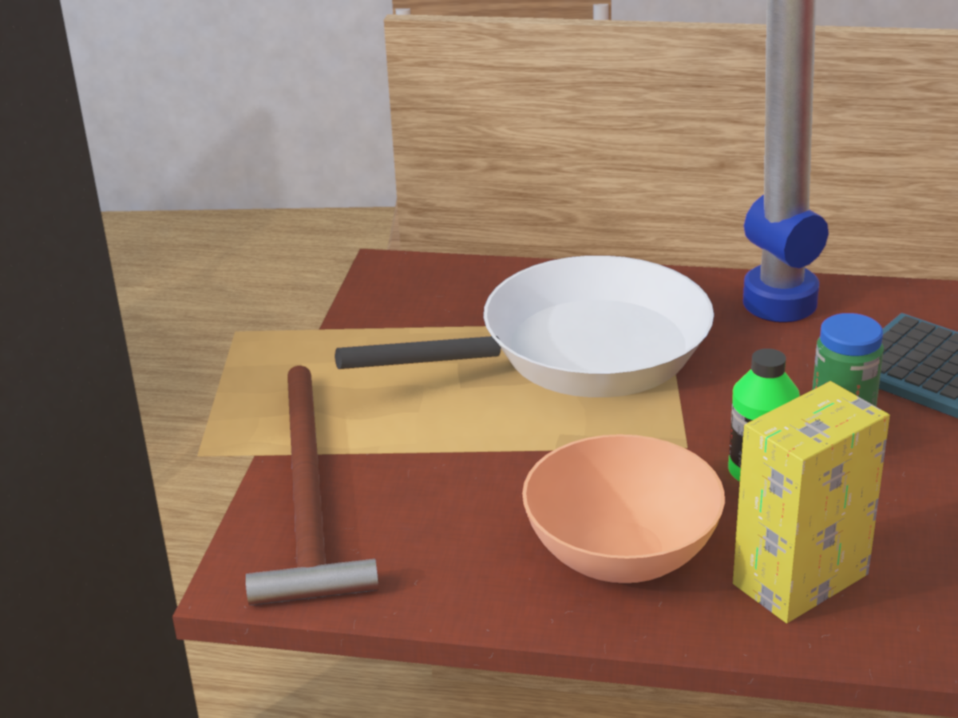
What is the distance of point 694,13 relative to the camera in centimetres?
367.3

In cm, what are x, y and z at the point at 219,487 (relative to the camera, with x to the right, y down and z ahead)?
(-51.5, 25.5, 297.8)

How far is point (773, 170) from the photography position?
1548 mm

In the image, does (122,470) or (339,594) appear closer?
(339,594)

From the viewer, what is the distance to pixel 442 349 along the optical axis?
1510mm

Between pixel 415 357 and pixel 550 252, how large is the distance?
1.884ft

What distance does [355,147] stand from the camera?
3902 mm

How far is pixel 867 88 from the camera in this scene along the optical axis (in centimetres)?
183.0

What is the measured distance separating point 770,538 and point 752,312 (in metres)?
0.48

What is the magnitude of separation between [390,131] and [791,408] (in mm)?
2787

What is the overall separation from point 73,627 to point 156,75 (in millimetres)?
2245

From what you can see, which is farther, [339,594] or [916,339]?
[916,339]

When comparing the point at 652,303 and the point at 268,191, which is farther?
the point at 268,191

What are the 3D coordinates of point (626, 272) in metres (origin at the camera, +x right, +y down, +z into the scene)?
(0.164, -0.096, 1.666)

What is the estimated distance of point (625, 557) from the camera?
1211 millimetres

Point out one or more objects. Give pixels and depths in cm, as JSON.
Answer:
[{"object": "hammer", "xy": [308, 519], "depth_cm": 132.8}, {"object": "box", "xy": [809, 499], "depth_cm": 117.0}]

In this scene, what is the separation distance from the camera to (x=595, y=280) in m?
1.67

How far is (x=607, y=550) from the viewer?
1312 millimetres
